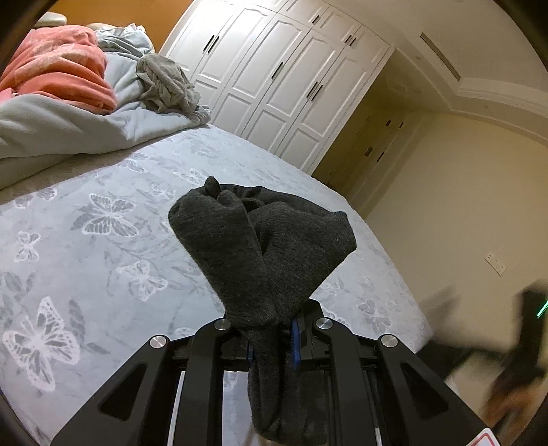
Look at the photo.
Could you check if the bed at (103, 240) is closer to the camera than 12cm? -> no
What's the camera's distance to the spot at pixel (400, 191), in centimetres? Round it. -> 248cm
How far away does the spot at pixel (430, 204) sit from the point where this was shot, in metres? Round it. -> 1.93m
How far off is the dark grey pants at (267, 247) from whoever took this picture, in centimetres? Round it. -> 10cm
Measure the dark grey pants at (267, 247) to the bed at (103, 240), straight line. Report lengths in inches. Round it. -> 12in
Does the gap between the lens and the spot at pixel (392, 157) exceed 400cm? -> no
